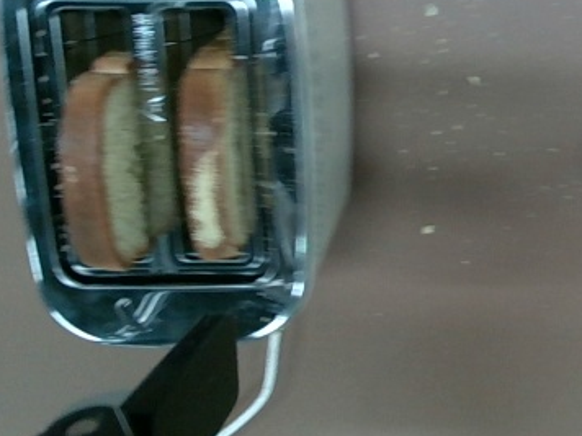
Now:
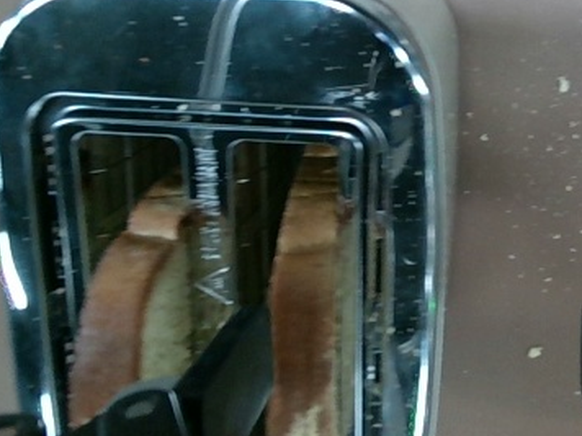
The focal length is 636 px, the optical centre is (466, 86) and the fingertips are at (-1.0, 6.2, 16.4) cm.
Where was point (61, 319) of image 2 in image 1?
[50, 145]
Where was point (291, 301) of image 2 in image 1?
[195, 90]
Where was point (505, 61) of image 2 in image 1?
out of view
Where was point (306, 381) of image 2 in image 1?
[204, 133]
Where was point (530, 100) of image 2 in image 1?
[407, 23]
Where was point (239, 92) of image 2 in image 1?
out of view
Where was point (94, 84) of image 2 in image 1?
out of view
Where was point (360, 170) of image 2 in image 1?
[246, 27]
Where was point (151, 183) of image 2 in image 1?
[109, 50]
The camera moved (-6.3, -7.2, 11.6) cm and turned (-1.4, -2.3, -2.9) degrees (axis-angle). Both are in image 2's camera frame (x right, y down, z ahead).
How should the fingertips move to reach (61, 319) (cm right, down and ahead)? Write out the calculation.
Match in image 1: (50, 145)
Lens distortion: small
With the camera's turn undone = (50, 145) rotated by (1.4, 2.3, 2.9) degrees = (84, 108)
Parallax in y = 108 - 319 = -211 px
Pixels from centre = 108 - 86 = 22 px
Depth = (focal length * move down - pixels from centre * move ahead) / parallax = (636 * (-7.2) - 22 * 11.6) / (-211) = (-4579.2 - 255.2) / (-211) = -4834.4 / (-211) = 22.9 cm
Right of the camera ~ -14.8 cm
Down from the camera ~ 8.5 cm
Offset = (right, down, depth) - fingertips = (-14.8, 8.5, 22.9) - (-1.0, 6.2, 16.4) = (-13.8, 2.3, 6.5) cm
Would the fingertips close on that exact spot? no
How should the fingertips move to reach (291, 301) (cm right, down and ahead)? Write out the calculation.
Match in image 1: (195, 90)
Lens distortion: small
With the camera's turn undone = (195, 90) rotated by (1.4, 2.3, 2.9) degrees = (225, 62)
Parallax in y = 62 - 301 = -239 px
Pixels from centre = 62 - 86 = -24 px
Depth = (focal length * move down - pixels from centre * move ahead) / parallax = (636 * (-7.2) - (-24) * 11.6) / (-239) = (-4579.2 - (-278.4)) / (-239) = -4300.8 / (-239) = 18.0 cm
Right of the camera = (x - centre x) * depth / focal length = (291 - 466) * 18.0 / 636 = -5.0 cm
Down from the camera = (y - centre y) * depth / focal length = (301 - 86) * 18.0 / 636 = 6.1 cm
Offset = (right, down, depth) - fingertips = (-5.0, 6.1, 18.0) - (-1.0, 6.2, 16.4) = (-4.0, -0.1, 1.6) cm
Would the fingertips close on that exact spot? no
